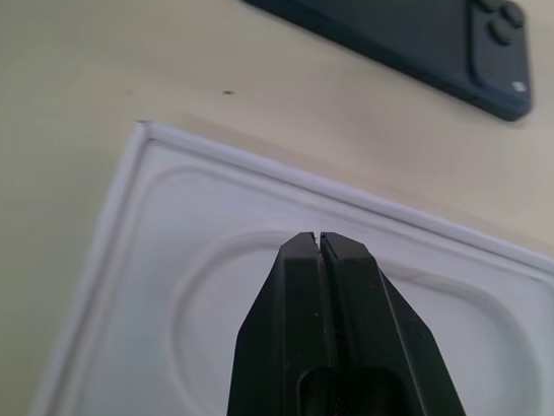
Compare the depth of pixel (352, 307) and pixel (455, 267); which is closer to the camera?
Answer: It looks like pixel (352, 307) is nearer.
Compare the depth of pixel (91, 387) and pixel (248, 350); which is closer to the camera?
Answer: It looks like pixel (248, 350) is nearer.
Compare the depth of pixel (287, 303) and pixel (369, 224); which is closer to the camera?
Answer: It looks like pixel (287, 303) is nearer.
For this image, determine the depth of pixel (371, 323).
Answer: Its depth is about 6.2cm.
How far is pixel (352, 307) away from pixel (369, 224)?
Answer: roughly 8.8cm
